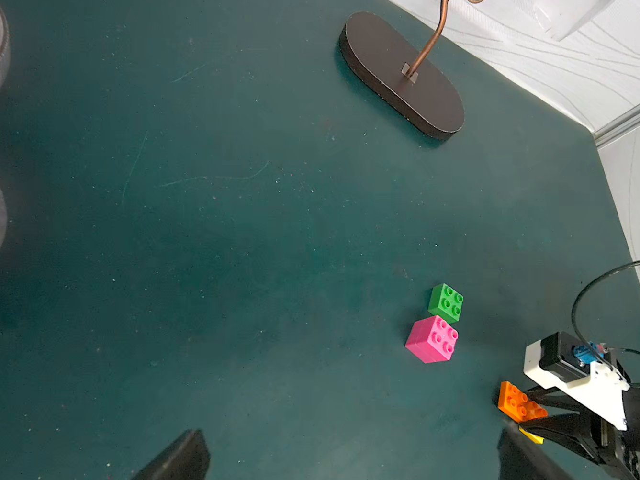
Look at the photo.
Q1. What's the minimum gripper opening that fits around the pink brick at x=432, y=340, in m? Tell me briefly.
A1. The pink brick at x=432, y=340 is roughly 0.045 m across.

